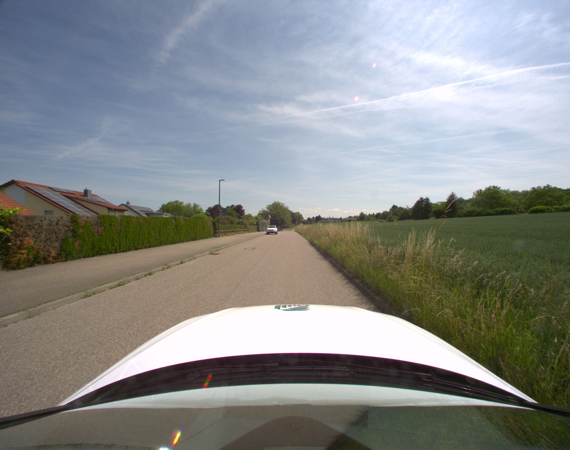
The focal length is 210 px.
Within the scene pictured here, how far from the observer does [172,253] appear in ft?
35.1

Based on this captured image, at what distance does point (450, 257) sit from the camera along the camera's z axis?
4091mm

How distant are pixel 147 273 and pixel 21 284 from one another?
2.50 m

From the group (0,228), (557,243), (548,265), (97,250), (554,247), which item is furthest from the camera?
(97,250)

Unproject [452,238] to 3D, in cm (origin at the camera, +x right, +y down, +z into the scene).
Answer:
(600, 54, 785)

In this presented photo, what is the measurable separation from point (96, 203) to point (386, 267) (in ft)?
111

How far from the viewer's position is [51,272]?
6098 mm

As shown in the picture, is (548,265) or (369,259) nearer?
(548,265)

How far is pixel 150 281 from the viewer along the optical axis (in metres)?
5.94

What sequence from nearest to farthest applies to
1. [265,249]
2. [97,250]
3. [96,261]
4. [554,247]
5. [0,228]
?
[554,247]
[0,228]
[96,261]
[97,250]
[265,249]

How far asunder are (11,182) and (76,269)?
2587 cm

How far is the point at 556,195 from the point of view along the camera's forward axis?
222 ft

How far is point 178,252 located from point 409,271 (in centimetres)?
1061

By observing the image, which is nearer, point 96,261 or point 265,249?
point 96,261

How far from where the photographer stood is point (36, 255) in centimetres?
675

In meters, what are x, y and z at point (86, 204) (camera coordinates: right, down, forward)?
(-24.08, -2.31, 25.43)

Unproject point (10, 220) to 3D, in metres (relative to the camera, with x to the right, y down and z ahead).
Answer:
(-8.15, -0.09, 6.24)

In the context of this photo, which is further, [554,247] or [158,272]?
[158,272]

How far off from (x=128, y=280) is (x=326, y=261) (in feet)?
21.8

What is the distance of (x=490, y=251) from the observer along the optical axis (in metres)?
4.81

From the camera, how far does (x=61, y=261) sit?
755cm

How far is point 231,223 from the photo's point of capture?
3292cm

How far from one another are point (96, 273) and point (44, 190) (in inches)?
1060
